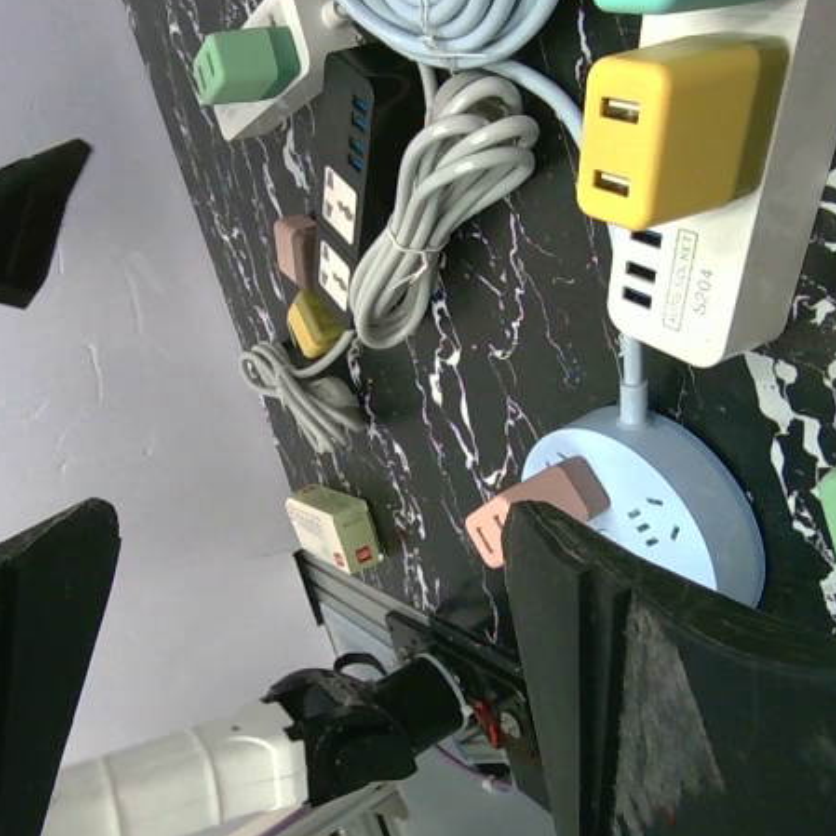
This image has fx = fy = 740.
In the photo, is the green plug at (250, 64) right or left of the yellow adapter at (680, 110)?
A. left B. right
A
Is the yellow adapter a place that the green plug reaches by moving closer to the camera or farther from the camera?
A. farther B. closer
B
